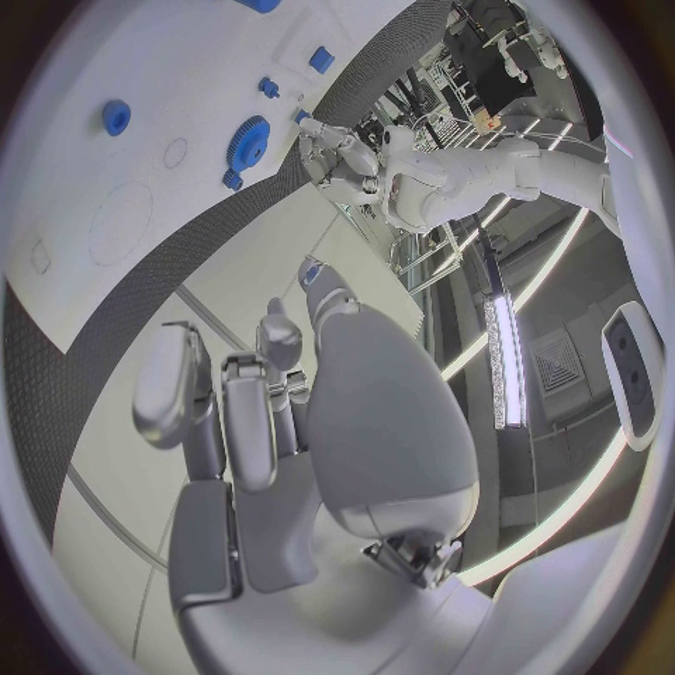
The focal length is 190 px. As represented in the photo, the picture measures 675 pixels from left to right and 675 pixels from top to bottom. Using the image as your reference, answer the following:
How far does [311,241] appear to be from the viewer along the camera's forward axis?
1.222 metres

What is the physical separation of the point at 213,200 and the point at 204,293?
755 millimetres

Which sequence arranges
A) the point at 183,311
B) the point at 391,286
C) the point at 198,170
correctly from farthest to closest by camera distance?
the point at 391,286 → the point at 183,311 → the point at 198,170

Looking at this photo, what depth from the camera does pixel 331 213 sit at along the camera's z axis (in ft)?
4.140

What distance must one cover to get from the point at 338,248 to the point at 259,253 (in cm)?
56.6

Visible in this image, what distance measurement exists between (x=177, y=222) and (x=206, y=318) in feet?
2.523

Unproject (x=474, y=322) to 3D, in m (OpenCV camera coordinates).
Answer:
(2.025, -0.171, 2.256)

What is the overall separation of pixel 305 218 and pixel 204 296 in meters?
0.757

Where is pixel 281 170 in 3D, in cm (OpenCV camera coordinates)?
(-11.0, -29.5, 35.0)

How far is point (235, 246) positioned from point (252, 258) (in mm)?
109

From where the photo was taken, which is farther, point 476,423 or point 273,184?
point 476,423

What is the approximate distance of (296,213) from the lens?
1.138m

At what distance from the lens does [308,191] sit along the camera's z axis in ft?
3.807

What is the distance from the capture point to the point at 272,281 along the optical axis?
106.1cm

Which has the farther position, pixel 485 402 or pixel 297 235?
pixel 485 402

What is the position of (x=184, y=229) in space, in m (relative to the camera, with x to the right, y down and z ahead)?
(-0.195, -0.115, 0.192)

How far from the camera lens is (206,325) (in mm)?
797

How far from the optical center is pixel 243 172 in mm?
223

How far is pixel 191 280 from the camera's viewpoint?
754 millimetres

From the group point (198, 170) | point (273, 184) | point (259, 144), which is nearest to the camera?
point (198, 170)

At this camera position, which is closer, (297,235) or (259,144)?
(259,144)

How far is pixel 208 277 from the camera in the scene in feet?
2.682

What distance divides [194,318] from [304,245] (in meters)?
0.762
